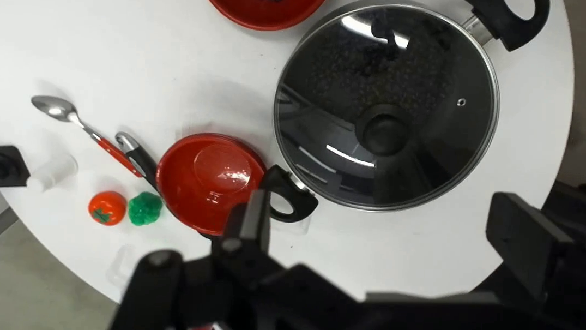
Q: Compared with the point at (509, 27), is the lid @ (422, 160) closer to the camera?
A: nope
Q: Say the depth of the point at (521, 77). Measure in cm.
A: about 51.1 centimetres
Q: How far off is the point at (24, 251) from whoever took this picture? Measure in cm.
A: about 182.5 centimetres
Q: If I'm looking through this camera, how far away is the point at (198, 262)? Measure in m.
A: about 0.117 metres
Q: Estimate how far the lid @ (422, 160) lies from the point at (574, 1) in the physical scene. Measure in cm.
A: about 105.2 centimetres
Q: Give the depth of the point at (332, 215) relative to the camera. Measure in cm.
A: about 65.2 centimetres
